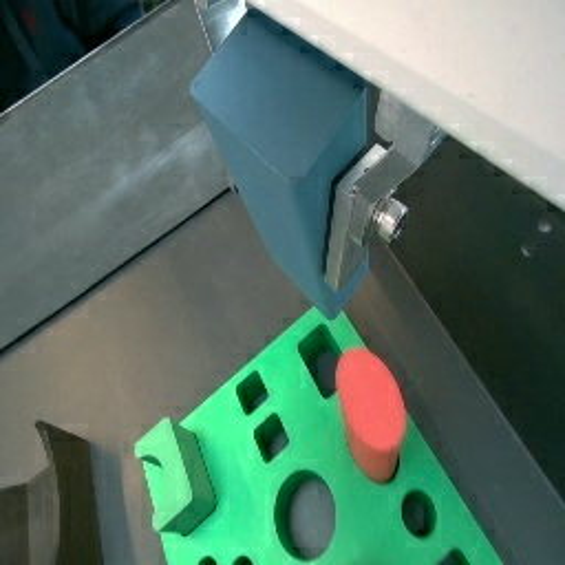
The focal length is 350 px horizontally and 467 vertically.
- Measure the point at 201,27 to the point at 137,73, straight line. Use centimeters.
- 10.4 centimetres
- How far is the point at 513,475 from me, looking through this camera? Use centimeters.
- 30.7 centimetres
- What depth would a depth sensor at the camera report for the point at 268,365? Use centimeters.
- 34.8 centimetres
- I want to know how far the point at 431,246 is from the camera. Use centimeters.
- 35.5 centimetres
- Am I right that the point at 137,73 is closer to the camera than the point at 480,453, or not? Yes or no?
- no
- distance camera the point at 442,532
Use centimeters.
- 26.2 centimetres
